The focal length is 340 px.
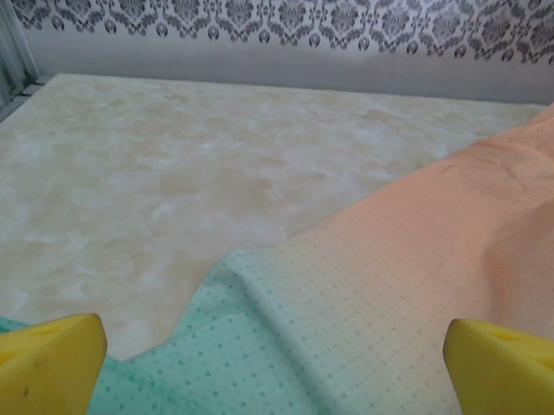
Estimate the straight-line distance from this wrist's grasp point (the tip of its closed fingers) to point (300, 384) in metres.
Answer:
0.074

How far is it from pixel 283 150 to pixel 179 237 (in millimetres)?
131

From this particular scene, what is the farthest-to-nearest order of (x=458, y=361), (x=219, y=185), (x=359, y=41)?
(x=359, y=41), (x=219, y=185), (x=458, y=361)

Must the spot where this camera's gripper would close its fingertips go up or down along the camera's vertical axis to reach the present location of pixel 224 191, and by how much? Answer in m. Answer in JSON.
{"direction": "up", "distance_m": 0.049}

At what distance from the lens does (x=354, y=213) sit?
242 millimetres

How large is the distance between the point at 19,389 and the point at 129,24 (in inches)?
16.72

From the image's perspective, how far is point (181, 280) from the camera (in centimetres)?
19.7

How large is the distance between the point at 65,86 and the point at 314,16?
0.289 m

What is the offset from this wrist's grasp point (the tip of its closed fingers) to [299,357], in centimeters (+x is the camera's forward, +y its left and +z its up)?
(6.5, -1.3, -3.4)

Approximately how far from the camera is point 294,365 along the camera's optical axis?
0.157m

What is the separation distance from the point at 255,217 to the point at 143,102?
205 millimetres

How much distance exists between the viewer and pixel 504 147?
288 millimetres

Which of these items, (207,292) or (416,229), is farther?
(416,229)

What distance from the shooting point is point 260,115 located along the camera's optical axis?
1.152 ft

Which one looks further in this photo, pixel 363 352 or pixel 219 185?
pixel 219 185

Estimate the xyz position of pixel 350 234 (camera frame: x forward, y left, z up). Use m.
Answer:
(0.223, -0.052, -0.016)

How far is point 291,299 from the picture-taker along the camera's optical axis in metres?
0.181

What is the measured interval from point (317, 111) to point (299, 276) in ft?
0.734

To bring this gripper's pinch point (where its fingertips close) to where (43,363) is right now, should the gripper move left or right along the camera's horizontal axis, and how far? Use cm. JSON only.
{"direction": "left", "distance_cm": 4.9}

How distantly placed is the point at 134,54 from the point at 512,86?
1.580ft

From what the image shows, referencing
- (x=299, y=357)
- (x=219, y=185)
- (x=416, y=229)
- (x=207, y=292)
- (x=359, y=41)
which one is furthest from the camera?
(x=359, y=41)

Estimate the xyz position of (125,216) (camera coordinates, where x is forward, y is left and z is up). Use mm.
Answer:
(236, 102, -4)

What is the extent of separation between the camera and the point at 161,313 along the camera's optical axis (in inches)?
7.16

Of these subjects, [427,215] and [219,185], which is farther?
[219,185]

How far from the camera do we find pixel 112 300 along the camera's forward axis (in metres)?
0.189

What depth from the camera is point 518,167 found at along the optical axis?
0.268 metres

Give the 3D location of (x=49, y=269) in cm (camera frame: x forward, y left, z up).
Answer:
(20.1, 13.2, -3.5)
